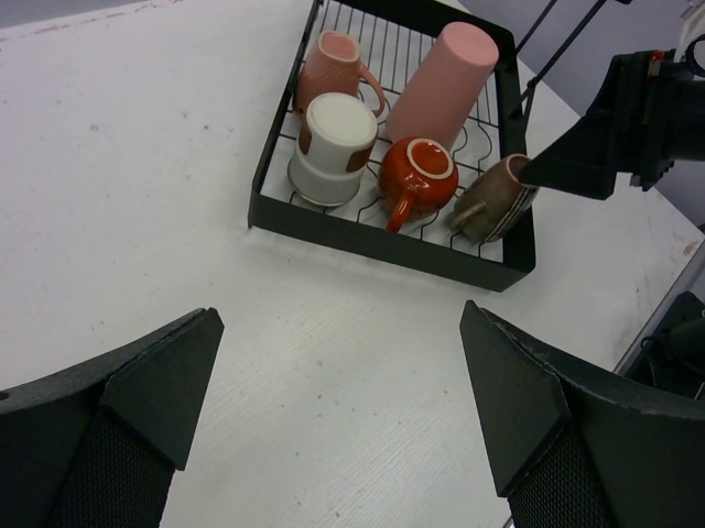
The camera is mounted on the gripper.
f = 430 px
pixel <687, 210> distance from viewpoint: 68 centimeters
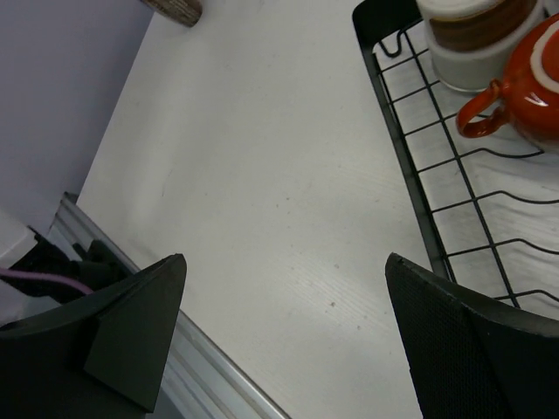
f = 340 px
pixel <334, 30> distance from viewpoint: 39 centimeters
